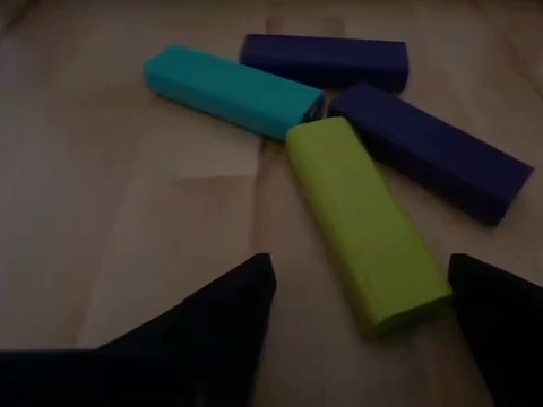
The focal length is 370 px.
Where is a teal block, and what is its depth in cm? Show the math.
Pixel: (233, 92)
Edges: (219, 118), (237, 63)
Apparent span = sqrt((237 - 219)**2 + (118 - 63)**2) = 58 px
Actual span ~ 2.4 cm
Distance from the camera = focal length * actual span / apparent span = 370 * 2.4 / 58 = 15.3 cm
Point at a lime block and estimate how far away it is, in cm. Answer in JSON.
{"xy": [364, 226], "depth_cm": 10.4}
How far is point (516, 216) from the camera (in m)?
0.13
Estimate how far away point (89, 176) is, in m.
0.13
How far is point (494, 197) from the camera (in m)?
0.12
